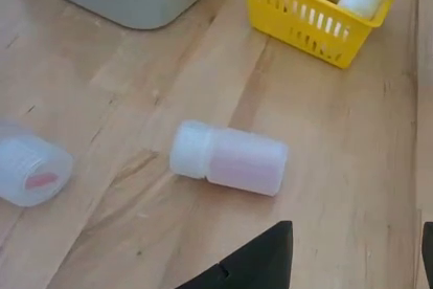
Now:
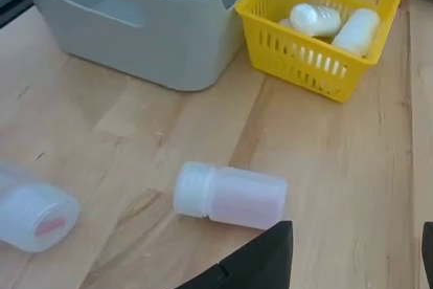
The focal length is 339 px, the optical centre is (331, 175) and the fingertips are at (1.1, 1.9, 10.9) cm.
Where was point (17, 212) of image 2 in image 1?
[6, 163]
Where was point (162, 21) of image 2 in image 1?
out of view
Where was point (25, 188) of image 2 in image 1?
[14, 141]
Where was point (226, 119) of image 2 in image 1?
[225, 81]
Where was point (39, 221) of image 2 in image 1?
[29, 175]
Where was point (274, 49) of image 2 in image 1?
[274, 7]
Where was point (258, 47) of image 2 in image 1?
[257, 3]
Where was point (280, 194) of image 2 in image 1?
[281, 159]
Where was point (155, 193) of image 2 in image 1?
[151, 153]
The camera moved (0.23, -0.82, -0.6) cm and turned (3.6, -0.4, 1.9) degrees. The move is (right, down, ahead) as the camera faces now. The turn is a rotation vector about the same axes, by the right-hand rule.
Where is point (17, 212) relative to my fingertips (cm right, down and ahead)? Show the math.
Same point in image 1: (6, 163)
Lens distortion: small
Corrected for the turn = (6, 163) rotated by (-3.6, 0.4, -1.9) degrees = (10, 195)
Disparity in y = 195 − 212 = -17 px
Pixels from centre = 195 − 175 = 20 px
Depth = (focal length × move down − pixels from centre × move ahead) ÷ disparity = (339 × (-0.82) − 20 × (-0.6)) ÷ (-17) = (-277.98 − (-12)) ÷ (-17) = -265.98 ÷ (-17) = 15.6 cm
Right of the camera ≈ -14.7 cm
Down from the camera ≈ 1.7 cm
From the fingertips = (right, down, depth) − fingertips = (-14.7, 1.7, 15.6) − (1.1, 1.9, 10.9) = (-15.8, -0.2, 4.7) cm
Between the fingers? no
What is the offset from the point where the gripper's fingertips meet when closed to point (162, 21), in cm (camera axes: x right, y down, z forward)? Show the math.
Same point in image 1: out of view, so can't triangulate
Depth by eye ≈ 21.5 cm
Right of the camera ≈ -10.9 cm
Down from the camera ≈ -9.9 cm
From the fingertips = (right, down, depth) − fingertips = (-10.9, -9.9, 21.5) − (1.1, 1.9, 10.9) = (-12.0, -11.8, 10.6) cm
Between the fingers? no
